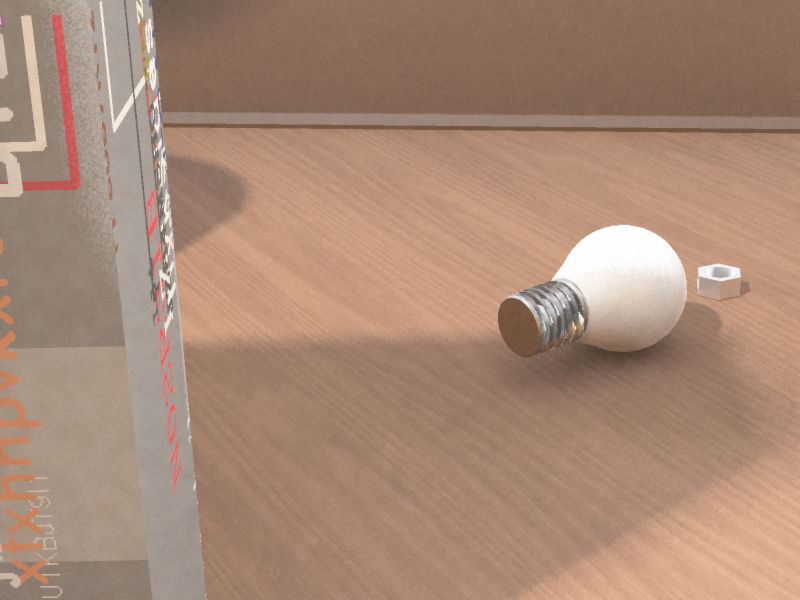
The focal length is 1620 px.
### Is the camera closer to the laptop located at x=481, y=65 than to the bulb located at x=601, y=296?
No

### depth from camera for pixel x=489, y=208
I need it in centimeters. Answer in a sentence.
Its depth is about 44.5 centimetres.

### how much behind pixel x=165, y=321 is pixel x=289, y=337
I need it in centimeters. Answer in a sentence.
Pixel x=289, y=337 sits 14.0 centimetres further back.

### Need the farther of the nut located at x=719, y=282 and pixel x=11, y=348 from the camera. Answer in a sentence.
The nut located at x=719, y=282 is deeper.

### Checking: how far is the nut located at x=719, y=282 from the bulb located at x=601, y=296 (centimeters)? Answer in a sentence.
The distance is about 5.2 centimetres.

### What's the camera's distance to pixel x=249, y=51 (centimeters)? Tell me briefly.
49.3 centimetres.

